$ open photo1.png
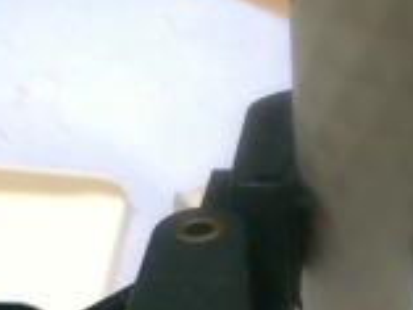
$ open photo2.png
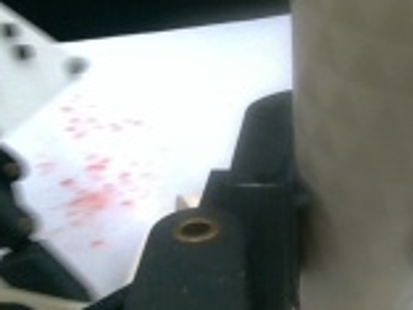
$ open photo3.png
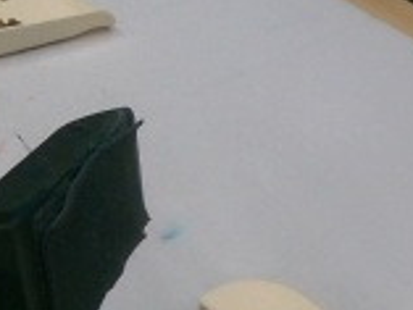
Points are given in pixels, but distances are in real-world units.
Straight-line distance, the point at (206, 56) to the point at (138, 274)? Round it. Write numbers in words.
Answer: seventeen centimetres
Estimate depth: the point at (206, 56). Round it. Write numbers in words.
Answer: thirty-eight centimetres
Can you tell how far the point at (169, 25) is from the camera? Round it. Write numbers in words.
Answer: forty centimetres
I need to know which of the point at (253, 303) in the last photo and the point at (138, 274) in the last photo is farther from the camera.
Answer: the point at (138, 274) in the last photo
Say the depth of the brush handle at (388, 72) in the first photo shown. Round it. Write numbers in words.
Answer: six centimetres
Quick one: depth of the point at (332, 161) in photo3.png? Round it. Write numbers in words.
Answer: thirty-one centimetres
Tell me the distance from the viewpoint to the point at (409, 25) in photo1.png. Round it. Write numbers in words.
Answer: six centimetres
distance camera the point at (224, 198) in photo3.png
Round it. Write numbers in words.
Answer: twenty-eight centimetres
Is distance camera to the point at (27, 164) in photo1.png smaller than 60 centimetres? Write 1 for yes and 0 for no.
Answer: 1
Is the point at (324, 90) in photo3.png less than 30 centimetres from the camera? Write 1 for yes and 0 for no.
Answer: 0
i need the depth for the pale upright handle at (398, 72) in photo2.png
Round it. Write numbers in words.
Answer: six centimetres
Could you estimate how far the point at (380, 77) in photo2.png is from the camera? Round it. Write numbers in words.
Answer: six centimetres
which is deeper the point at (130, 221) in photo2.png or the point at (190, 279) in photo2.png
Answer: the point at (130, 221) in photo2.png
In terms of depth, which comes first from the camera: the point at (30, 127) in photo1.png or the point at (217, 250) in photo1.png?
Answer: the point at (217, 250) in photo1.png
